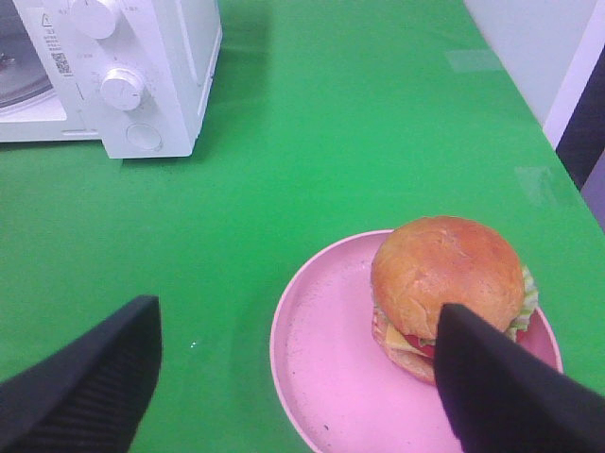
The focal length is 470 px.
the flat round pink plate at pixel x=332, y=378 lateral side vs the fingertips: right
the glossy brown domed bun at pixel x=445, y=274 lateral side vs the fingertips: right
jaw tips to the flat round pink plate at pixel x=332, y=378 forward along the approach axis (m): 0.185
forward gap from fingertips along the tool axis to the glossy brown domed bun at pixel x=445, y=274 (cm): 16.6
